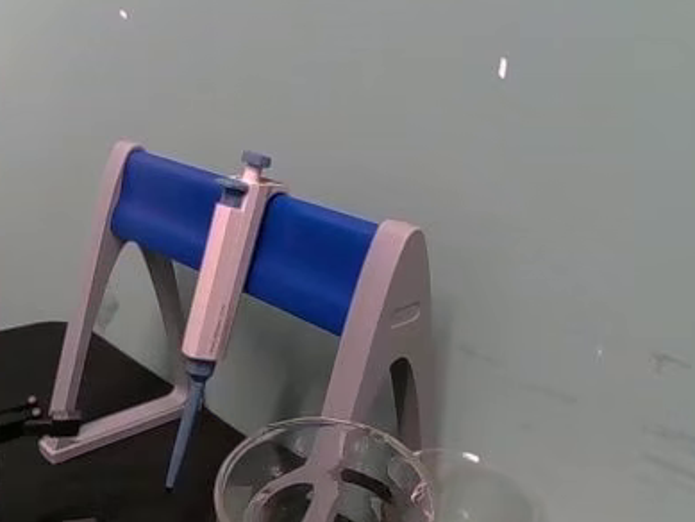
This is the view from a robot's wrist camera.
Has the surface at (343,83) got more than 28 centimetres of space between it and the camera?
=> Yes
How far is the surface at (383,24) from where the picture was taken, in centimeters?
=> The surface at (383,24) sits 48.9 centimetres from the camera.
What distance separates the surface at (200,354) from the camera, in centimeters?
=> The distance between the lens and the surface at (200,354) is 44.6 centimetres.
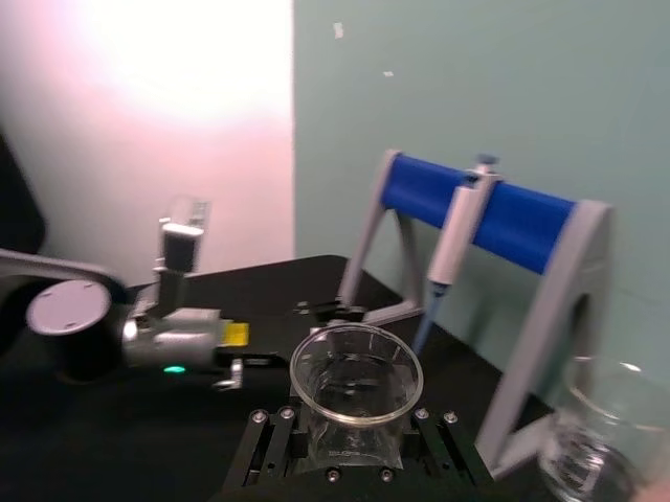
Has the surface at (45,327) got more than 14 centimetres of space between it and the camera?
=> Yes
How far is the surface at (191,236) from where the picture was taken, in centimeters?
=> The surface at (191,236) sits 27.0 centimetres from the camera.
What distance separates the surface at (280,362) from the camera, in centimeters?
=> The distance between the lens and the surface at (280,362) is 37.8 centimetres.
